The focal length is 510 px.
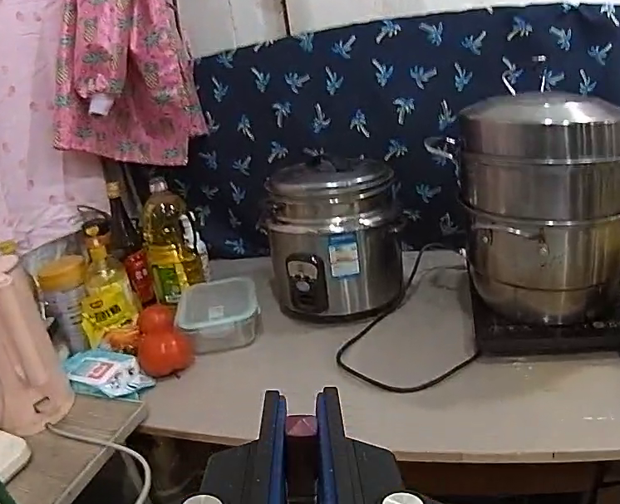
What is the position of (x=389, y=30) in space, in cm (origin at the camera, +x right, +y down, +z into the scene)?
(16.0, -44.9, 96.5)

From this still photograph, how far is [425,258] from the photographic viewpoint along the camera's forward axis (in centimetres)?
114.9

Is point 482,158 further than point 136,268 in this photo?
No

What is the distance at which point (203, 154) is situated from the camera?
1206 millimetres

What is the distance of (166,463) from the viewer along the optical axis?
87.4 centimetres

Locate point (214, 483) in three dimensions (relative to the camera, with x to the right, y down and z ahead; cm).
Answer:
(-1.7, 4.1, 8.5)

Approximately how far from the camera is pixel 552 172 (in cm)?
62.6

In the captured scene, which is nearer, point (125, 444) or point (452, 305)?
point (125, 444)

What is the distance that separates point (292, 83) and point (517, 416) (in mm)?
796

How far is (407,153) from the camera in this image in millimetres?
1058

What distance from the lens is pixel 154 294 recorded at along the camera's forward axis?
43.14 inches

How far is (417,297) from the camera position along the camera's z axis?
3.200ft

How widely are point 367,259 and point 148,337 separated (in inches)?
15.56

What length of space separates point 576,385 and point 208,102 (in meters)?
0.950

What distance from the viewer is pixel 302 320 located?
0.955 metres

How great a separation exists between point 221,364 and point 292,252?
0.742 ft

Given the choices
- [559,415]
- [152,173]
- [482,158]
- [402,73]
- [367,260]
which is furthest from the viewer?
[152,173]
